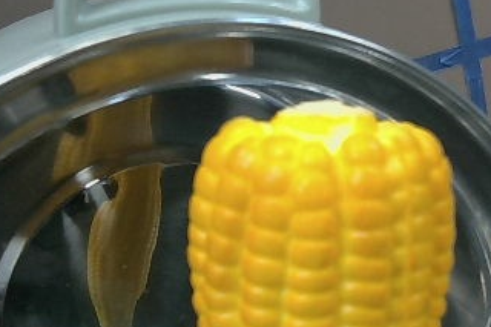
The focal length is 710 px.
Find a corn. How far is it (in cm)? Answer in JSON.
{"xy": [322, 204], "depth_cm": 11.8}
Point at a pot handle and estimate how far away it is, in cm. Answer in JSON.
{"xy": [74, 16], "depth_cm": 19.4}
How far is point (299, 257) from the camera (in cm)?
11.9
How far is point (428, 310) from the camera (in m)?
0.127
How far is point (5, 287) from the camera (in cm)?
24.7
